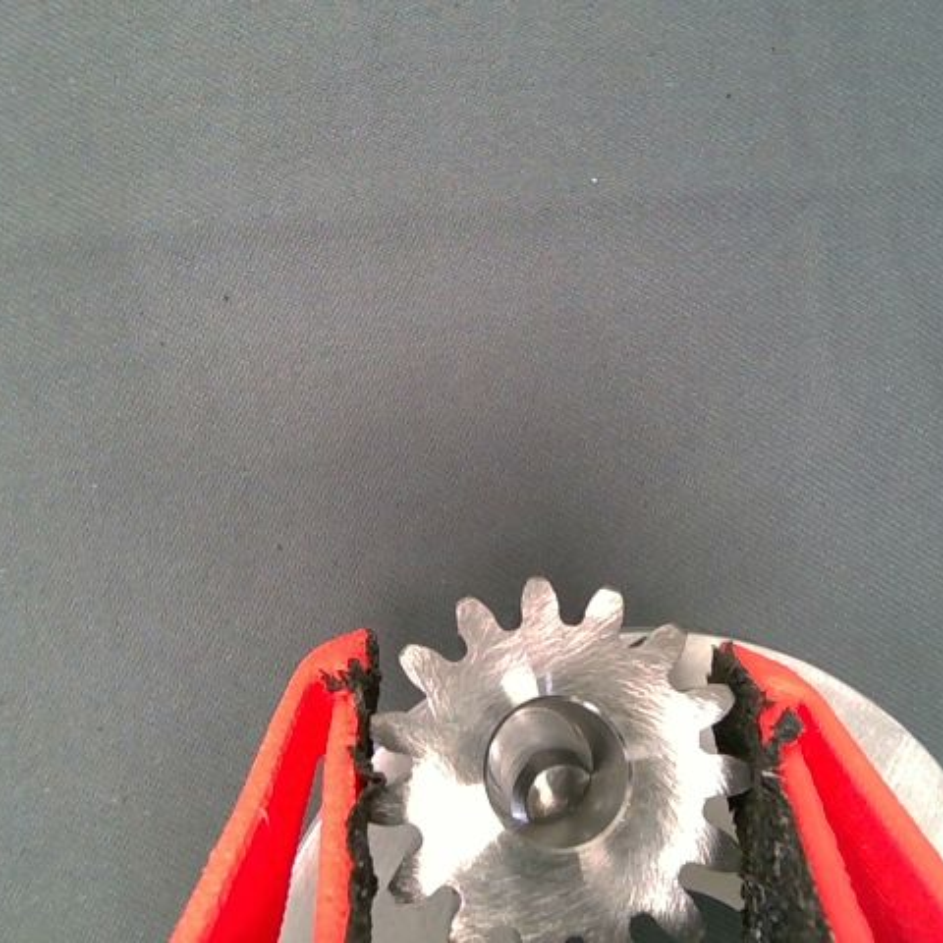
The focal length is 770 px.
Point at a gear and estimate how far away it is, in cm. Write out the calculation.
Pixel: (556, 786)
Edge pixels: (409, 760), (733, 760)
Size in pixels = 733 − 409 = 324 px
Real size ≈ 3.4 cm
Depth = focal length × real size ÷ size in pixels = 770 × 3.4 ÷ 324 = 8.1 cm
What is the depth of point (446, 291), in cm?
14.0
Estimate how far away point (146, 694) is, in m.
0.131
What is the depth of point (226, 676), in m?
0.132
